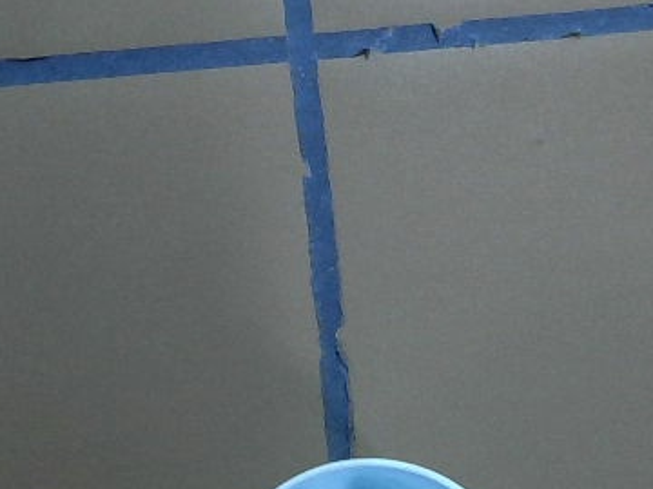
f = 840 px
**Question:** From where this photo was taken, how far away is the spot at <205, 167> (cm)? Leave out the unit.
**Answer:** 29.3

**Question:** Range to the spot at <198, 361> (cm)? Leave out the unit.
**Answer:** 28.2

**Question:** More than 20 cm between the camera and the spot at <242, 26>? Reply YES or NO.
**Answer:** YES

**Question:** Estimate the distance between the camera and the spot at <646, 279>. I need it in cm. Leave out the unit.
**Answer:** 29.2

